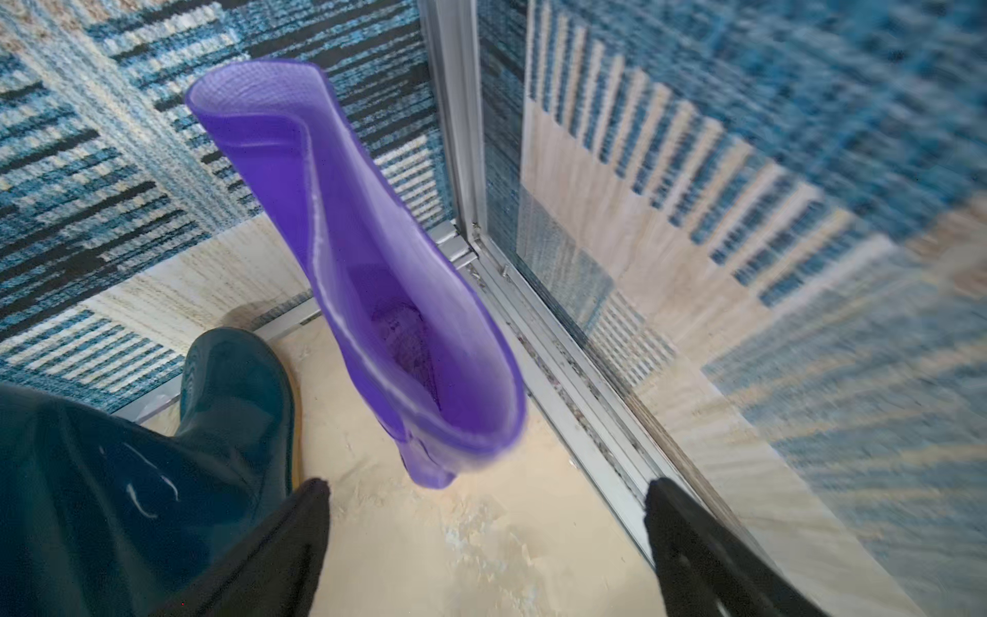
What's the depth to the dark teal boot @ column 125, row 506?
about 173 mm

need to line the fingers up with the dark teal boot @ column 125, row 506, which way, left or right?
left

Homework: in the wrist camera image, how far above or below the gripper axis is the dark teal boot @ column 125, row 506?
73 mm down

